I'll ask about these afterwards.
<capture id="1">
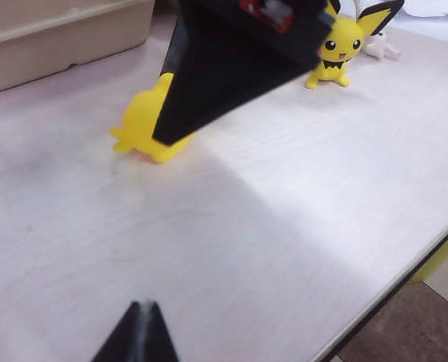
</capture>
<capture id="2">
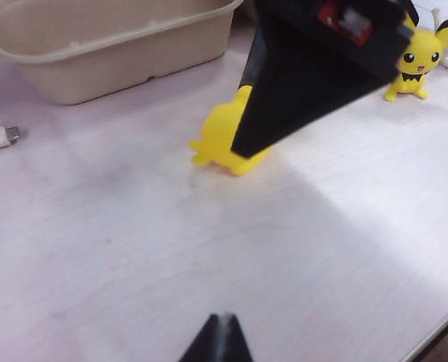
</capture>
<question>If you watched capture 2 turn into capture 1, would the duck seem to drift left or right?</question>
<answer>Left.</answer>
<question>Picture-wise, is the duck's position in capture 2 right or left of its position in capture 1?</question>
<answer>Right.</answer>
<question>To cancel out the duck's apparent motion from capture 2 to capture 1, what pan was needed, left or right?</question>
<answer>Left.</answer>
